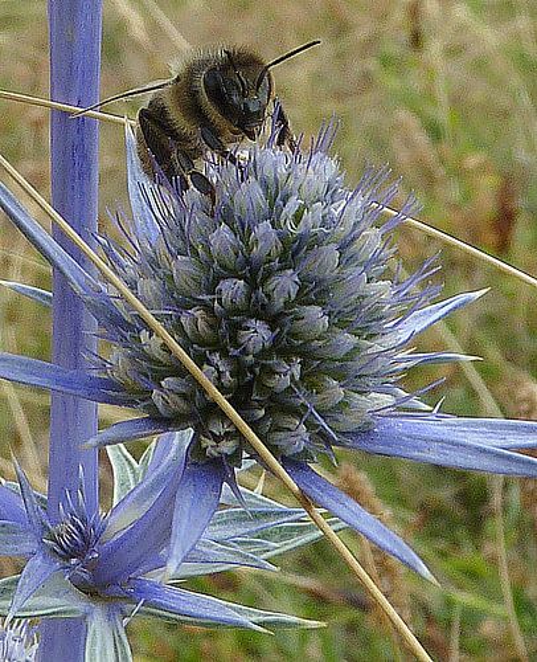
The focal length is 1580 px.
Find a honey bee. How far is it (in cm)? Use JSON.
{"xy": [205, 111], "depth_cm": 8.5}
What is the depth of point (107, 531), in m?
0.085
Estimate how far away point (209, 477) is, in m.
0.077
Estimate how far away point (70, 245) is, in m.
0.080
